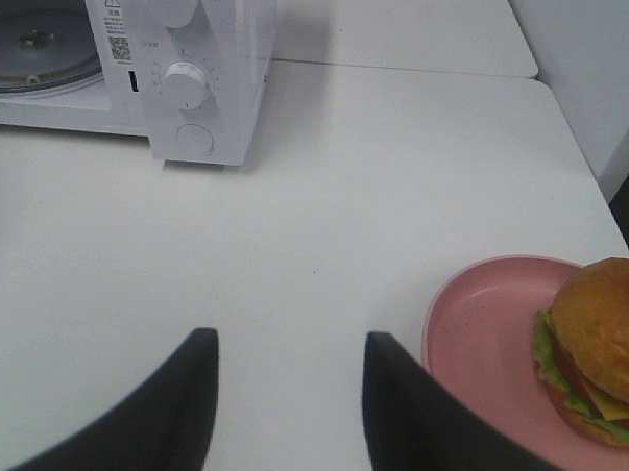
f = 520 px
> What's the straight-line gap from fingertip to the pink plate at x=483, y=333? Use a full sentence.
Right now, the pink plate at x=483, y=333 is 30.6 centimeters from the gripper tips.
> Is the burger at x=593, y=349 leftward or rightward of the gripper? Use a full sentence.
With the gripper as reference, the burger at x=593, y=349 sits to the right.
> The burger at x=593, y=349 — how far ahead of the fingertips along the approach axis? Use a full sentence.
The fingertips would draw even with the burger at x=593, y=349 after a forward move of 15.7 centimeters.
